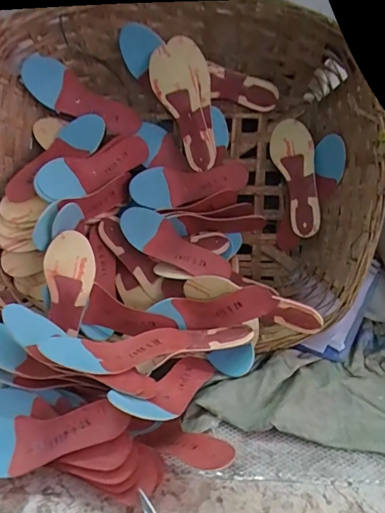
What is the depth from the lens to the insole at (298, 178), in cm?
67.0
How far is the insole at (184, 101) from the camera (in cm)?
63.5
